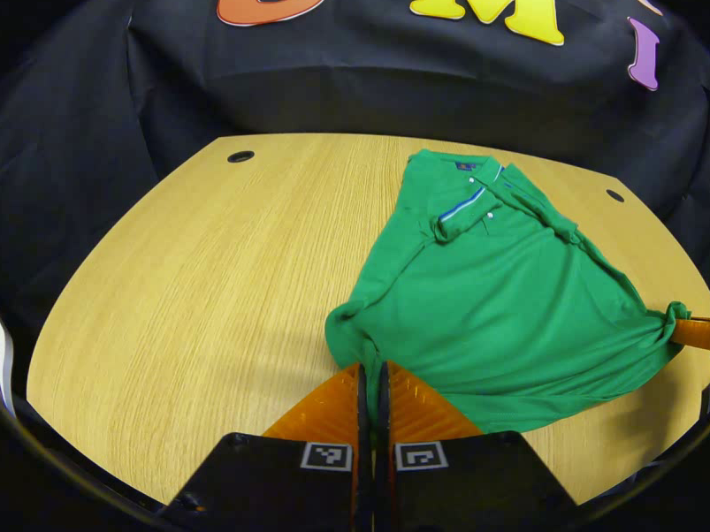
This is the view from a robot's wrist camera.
between the spot at pixel (x=382, y=211) and the wooden table @ (x=200, y=285) which is further from camera
spot at pixel (x=382, y=211)
The green polo shirt @ (x=508, y=301) is how far from the camera (centimetres)? Leave out the unit.
23.3
Which is farther from the spot the photo was taken from, the spot at pixel (x=291, y=259) or the spot at pixel (x=526, y=61)?
spot at pixel (x=526, y=61)
Check whether the spot at pixel (x=483, y=232) lies at a greater depth than the spot at pixel (x=232, y=148).
no
What is the range offset of the spot at pixel (x=382, y=120) behind the spot at pixel (x=547, y=406) (centimetres)? Leave out the unit.
37.7
The spot at pixel (x=526, y=61) and the spot at pixel (x=232, y=148): distance (centimetres)? Leave out the unit.
66.5
In the actual world, the green polo shirt @ (x=508, y=301) is how far from the wooden table @ (x=200, y=285) (centimetres)? Leave out the unit.
30.1
